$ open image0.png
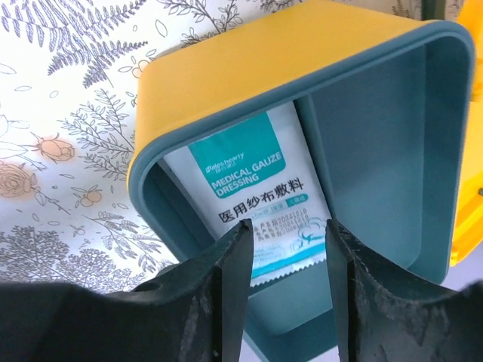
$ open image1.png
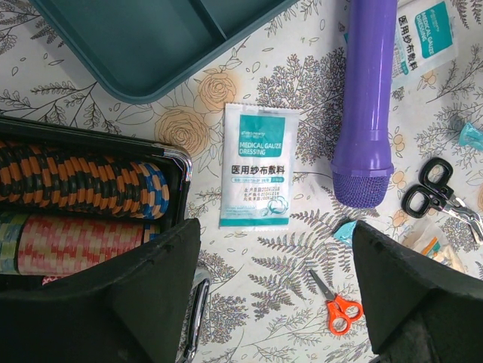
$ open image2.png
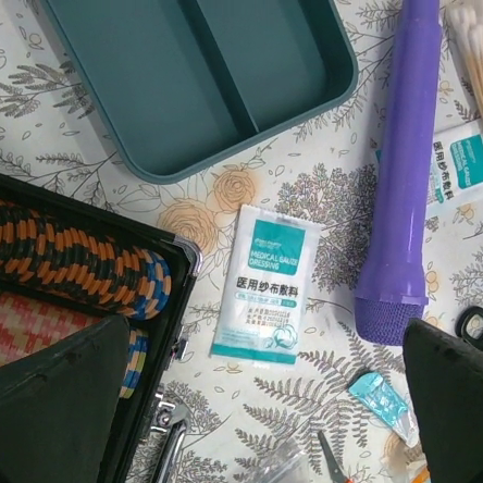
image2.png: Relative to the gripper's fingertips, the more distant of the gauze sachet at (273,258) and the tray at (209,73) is the tray.
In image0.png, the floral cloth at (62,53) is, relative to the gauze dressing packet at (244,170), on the left.
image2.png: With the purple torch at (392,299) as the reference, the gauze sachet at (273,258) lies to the left in the picture.
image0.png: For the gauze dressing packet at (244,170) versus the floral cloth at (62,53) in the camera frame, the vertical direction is down.
